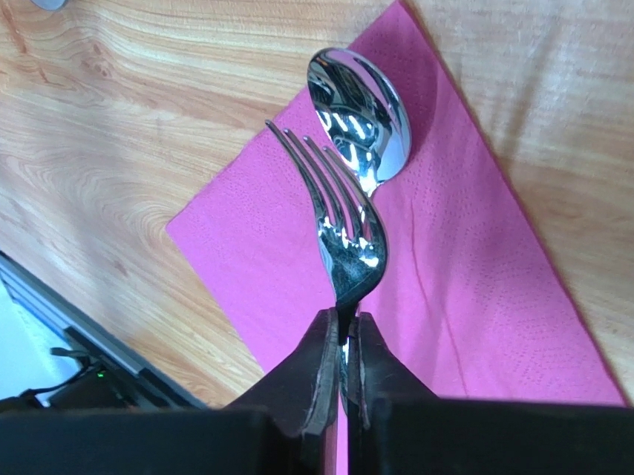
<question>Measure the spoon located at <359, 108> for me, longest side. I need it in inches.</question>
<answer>1.6 in</answer>
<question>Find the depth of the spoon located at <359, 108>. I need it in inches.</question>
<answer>5.3 in</answer>
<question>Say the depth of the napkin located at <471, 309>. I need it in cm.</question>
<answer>16.7 cm</answer>
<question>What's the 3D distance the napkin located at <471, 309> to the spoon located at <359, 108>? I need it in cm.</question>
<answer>7.9 cm</answer>
